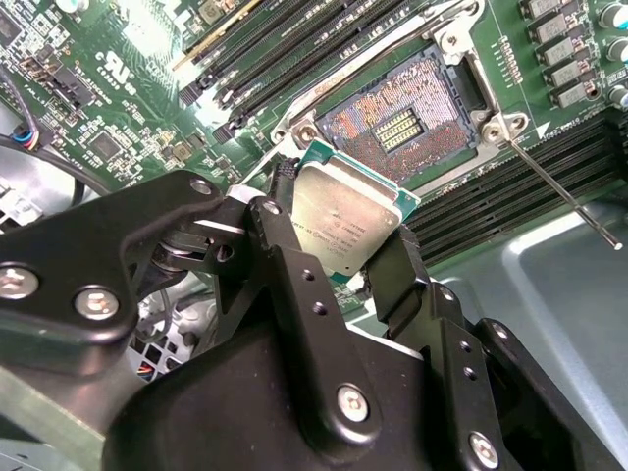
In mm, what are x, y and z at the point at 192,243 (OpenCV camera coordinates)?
(-34, 3, 110)

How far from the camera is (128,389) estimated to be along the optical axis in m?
0.06

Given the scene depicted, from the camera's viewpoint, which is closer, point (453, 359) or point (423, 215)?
point (453, 359)

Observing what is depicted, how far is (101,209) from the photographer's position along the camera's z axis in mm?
84

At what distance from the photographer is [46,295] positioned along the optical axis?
60 millimetres

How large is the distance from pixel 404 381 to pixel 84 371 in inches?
2.48

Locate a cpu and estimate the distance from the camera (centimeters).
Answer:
(348, 221), 14.7 centimeters

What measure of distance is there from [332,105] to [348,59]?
0.067 feet

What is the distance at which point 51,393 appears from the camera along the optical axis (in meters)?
0.06

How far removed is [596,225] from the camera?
0.13m

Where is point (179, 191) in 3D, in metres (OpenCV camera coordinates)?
(-0.035, -0.011, 0.102)

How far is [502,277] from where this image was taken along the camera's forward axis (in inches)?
7.95

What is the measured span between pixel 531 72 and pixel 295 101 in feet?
0.33

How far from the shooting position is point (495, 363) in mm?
110

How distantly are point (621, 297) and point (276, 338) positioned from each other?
0.537 ft

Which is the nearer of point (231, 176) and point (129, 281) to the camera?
point (129, 281)

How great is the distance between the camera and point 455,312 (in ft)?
0.39
